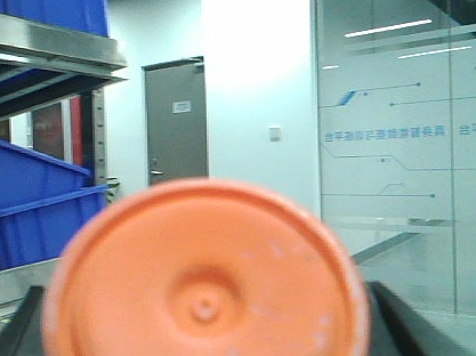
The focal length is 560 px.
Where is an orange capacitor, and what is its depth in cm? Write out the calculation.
Pixel: (206, 323)
Edges: (43, 319), (368, 319)
Size in the image = 368 − 43 = 325 px
True size ≈ 4.6 cm
Depth = focal length × true size ÷ size in the image = 560 × 4.6 ÷ 325 = 7.9 cm
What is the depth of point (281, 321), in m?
0.08
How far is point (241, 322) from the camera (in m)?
0.08
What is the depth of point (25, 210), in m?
1.33
